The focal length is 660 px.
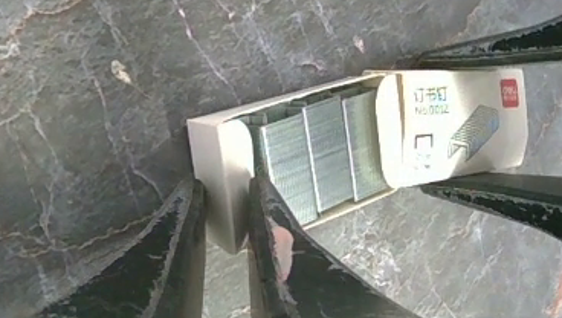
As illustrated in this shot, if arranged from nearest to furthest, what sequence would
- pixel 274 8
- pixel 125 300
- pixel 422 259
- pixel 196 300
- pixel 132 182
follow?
pixel 125 300 → pixel 196 300 → pixel 132 182 → pixel 274 8 → pixel 422 259

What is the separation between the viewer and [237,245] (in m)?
0.151

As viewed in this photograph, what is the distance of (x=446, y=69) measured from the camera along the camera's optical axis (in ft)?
0.608

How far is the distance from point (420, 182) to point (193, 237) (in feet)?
0.270

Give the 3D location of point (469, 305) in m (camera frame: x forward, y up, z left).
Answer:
(0.227, -0.048, -0.062)

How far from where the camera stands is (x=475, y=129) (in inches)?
7.52

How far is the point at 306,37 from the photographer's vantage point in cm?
17.1

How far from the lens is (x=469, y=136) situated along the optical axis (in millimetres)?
189

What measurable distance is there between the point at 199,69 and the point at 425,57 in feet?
0.240

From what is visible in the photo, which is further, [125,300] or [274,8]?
[274,8]

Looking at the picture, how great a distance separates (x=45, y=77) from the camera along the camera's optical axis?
12.8 centimetres

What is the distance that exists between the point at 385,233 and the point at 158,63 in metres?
0.089

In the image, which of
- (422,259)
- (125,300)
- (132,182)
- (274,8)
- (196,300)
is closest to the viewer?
(125,300)

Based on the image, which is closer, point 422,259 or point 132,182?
point 132,182

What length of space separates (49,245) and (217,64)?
5.6 cm

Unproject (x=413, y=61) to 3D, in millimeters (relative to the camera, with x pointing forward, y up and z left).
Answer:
(196, 29, -39)

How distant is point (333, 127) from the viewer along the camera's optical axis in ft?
0.527

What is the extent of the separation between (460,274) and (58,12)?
0.505ft

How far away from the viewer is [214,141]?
0.145 m

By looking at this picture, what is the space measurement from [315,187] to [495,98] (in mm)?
70

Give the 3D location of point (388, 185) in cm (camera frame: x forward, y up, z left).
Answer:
(17.4, -0.7, -2.7)

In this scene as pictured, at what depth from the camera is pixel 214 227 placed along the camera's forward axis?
0.501 ft

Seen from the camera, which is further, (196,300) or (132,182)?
(132,182)
